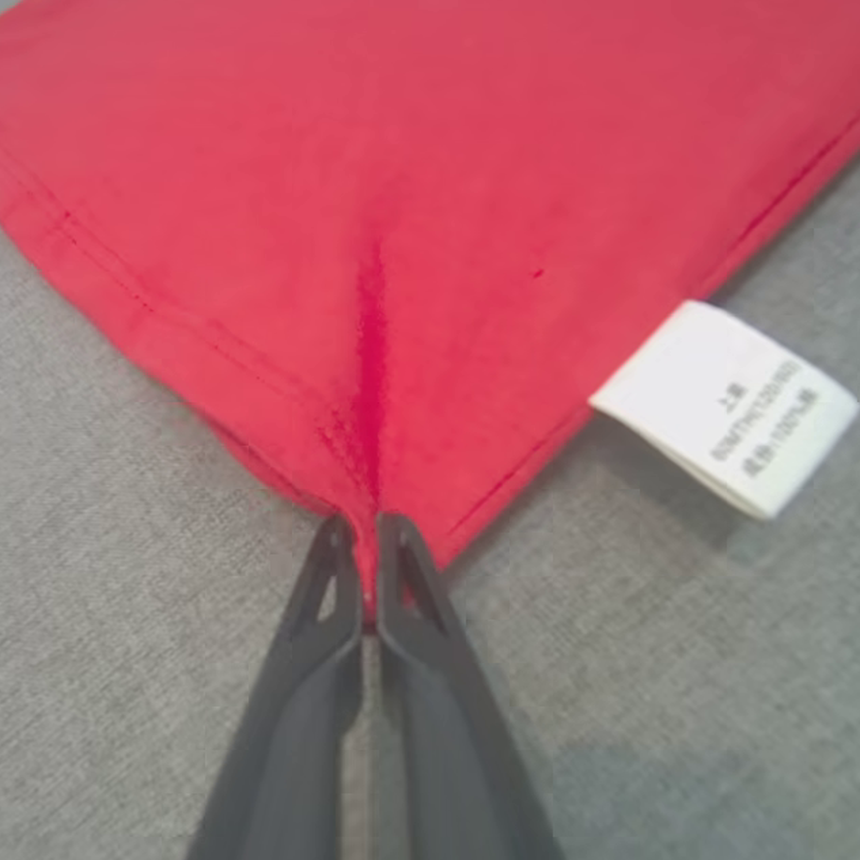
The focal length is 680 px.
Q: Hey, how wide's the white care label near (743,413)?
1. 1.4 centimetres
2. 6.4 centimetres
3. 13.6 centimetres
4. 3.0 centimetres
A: 4. 3.0 centimetres
